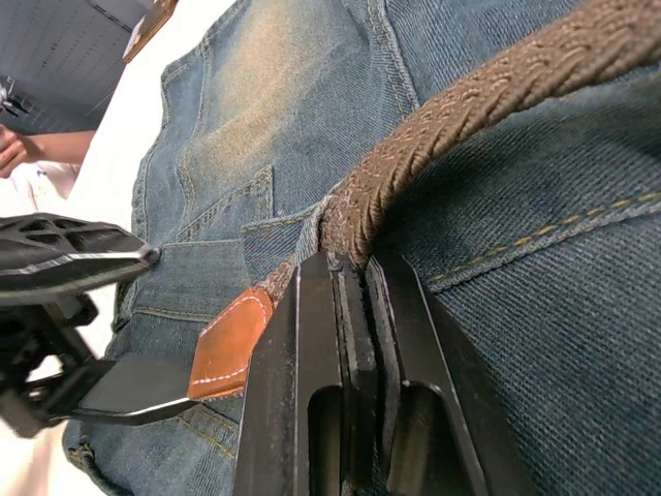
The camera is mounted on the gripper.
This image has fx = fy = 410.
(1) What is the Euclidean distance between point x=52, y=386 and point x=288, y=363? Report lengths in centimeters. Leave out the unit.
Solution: 13.5
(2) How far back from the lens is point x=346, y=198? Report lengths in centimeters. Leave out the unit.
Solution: 9.3
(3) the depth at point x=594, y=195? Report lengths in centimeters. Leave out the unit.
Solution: 7.7
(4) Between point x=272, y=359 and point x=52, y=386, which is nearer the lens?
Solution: point x=272, y=359
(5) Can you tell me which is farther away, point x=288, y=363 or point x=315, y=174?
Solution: point x=315, y=174
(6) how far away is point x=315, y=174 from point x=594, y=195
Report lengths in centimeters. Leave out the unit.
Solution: 10.9
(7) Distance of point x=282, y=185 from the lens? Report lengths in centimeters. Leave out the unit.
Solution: 18.1
